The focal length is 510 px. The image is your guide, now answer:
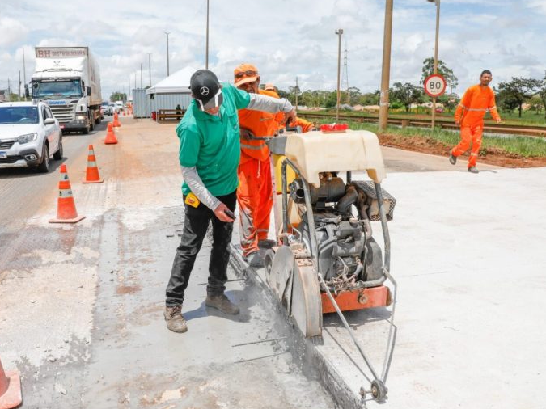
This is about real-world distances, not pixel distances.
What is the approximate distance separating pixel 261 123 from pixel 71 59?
23.3 m

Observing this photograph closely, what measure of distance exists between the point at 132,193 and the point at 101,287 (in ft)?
14.5

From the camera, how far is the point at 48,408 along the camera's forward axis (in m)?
2.85

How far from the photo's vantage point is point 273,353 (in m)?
3.49

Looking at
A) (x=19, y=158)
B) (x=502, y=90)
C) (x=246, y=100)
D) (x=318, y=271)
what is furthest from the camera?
(x=502, y=90)

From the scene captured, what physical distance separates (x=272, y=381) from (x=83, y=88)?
931 inches

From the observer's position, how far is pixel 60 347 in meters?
3.50

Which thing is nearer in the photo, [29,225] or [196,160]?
[196,160]

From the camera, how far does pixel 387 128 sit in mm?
20193

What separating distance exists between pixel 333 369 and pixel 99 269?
3.00 meters

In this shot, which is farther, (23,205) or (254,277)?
(23,205)

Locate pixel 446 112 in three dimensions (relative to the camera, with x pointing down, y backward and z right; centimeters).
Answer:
(-1074, -6112, 2021)

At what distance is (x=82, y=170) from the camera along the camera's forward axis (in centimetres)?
1199

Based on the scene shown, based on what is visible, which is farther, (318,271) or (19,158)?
(19,158)

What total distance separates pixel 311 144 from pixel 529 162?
1091 cm

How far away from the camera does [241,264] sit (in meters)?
4.85

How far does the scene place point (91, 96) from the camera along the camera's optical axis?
90.4ft

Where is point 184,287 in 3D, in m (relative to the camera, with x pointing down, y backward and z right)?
(0.62, -3.80, -0.66)

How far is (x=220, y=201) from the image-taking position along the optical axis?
369cm

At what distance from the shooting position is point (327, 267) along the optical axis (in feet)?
11.3

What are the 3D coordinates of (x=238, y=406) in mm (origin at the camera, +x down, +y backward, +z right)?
(1134, -2878, -196)

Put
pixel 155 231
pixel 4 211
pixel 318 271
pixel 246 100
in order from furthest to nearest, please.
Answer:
pixel 4 211
pixel 155 231
pixel 246 100
pixel 318 271

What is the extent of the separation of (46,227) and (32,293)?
96.2 inches
